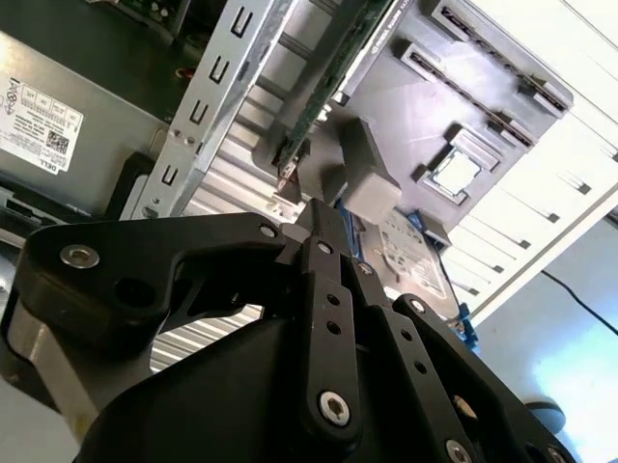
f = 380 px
The distance between the camera and pixel [502, 64] comes out to 31.4 cm.
From where the picture was taken, pixel [126, 13] is about 29.2 cm away.
Between pixel [596, 417] and pixel [126, 13], the distance is 263.0 cm.
